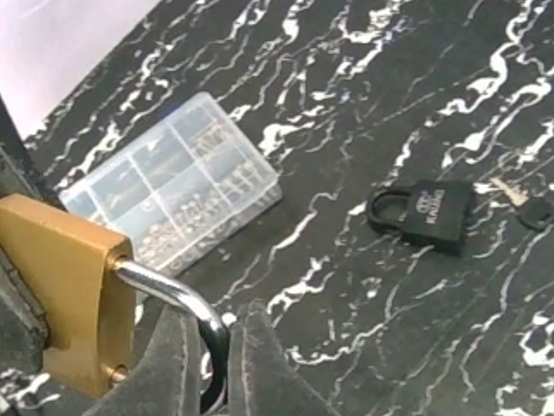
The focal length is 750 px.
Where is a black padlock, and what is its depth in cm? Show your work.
Pixel: (420, 213)
Endpoints: (411, 244), (427, 182)
Apparent size = √((427 - 411)² + (244 - 182)²) = 64 px
True size ≈ 5.4 cm
Depth = focal length × true size / apparent size = 750 × 5.4 / 64 = 63.3 cm
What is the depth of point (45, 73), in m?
0.86
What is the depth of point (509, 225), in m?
0.61
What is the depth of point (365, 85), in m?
0.73
